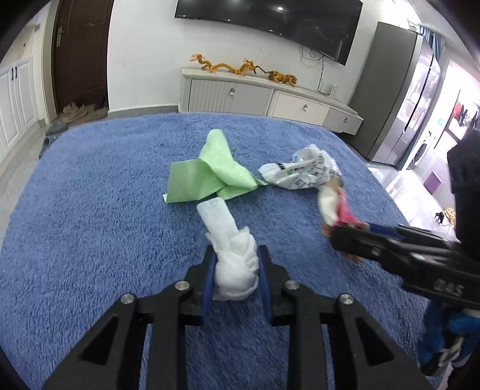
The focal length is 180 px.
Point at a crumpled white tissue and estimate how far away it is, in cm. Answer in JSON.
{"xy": [234, 258], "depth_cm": 9.9}
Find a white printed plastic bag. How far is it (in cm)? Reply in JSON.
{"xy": [300, 175], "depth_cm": 18.2}
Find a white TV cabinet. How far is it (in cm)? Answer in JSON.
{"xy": [270, 99], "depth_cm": 118.1}
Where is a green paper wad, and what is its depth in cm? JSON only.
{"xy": [207, 177], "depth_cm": 14.4}
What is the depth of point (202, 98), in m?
1.043
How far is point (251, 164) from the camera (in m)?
0.215
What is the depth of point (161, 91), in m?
1.140
